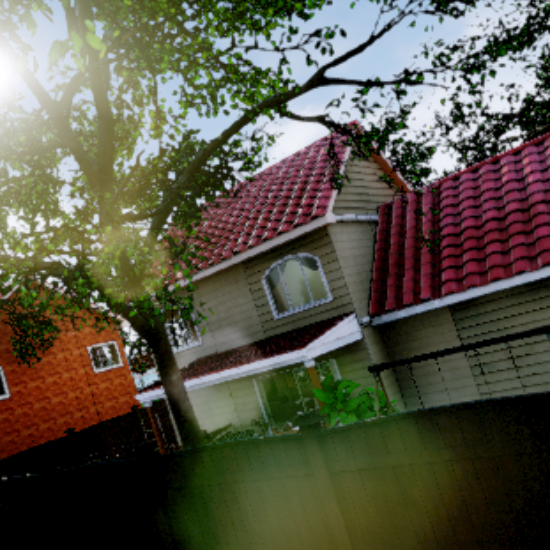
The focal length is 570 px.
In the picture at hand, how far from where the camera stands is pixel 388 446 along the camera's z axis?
22.0ft

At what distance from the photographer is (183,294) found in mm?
19248

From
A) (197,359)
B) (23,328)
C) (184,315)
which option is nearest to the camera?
(184,315)

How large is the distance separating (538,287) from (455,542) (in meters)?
9.88

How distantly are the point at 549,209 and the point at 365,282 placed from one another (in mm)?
4724

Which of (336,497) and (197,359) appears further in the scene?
(197,359)

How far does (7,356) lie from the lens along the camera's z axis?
23773 mm

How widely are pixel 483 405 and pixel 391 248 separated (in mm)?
11987

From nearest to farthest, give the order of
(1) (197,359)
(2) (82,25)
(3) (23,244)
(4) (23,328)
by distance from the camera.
(3) (23,244)
(2) (82,25)
(1) (197,359)
(4) (23,328)

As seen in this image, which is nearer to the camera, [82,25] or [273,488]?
[273,488]

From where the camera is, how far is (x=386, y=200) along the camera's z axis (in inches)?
818

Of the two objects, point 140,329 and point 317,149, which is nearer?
point 140,329

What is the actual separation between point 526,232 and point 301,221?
17.8 feet

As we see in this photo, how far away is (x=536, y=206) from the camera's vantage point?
15.7 metres

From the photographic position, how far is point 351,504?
23.0 feet

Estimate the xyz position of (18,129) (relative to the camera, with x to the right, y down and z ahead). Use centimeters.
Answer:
(-508, -286, 1065)

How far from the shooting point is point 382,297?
55.4 feet

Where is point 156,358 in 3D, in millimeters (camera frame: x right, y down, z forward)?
(-2251, 1578, 10317)

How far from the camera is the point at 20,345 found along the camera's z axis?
22860 millimetres

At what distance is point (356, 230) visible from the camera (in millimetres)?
17916

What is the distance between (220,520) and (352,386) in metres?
5.78

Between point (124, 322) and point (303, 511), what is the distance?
79.3ft

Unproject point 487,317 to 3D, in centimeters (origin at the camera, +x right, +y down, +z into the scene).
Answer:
(518, 115, 1558)
